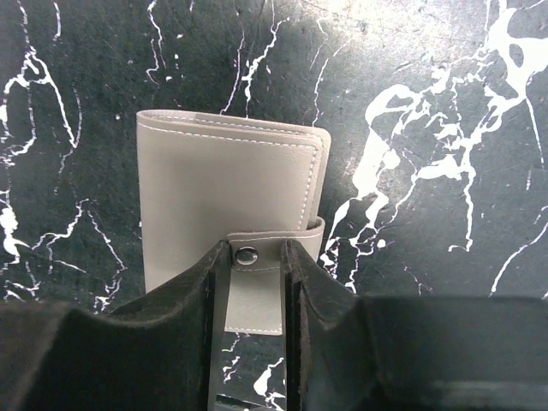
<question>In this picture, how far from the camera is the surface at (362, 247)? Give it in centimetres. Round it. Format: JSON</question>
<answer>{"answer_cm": 17}</answer>
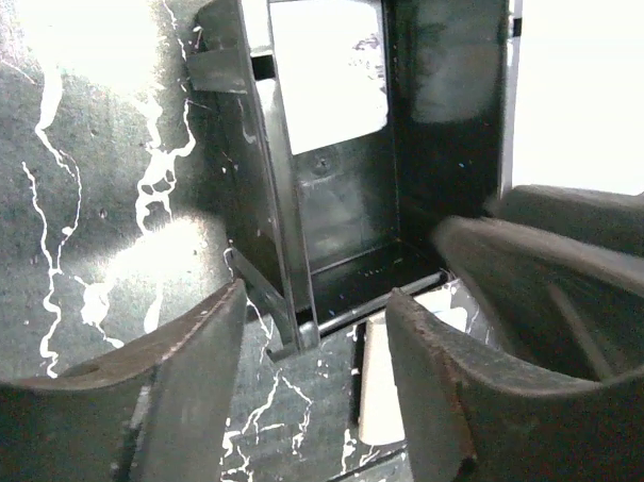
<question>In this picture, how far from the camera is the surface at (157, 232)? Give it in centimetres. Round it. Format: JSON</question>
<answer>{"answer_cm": 20}</answer>
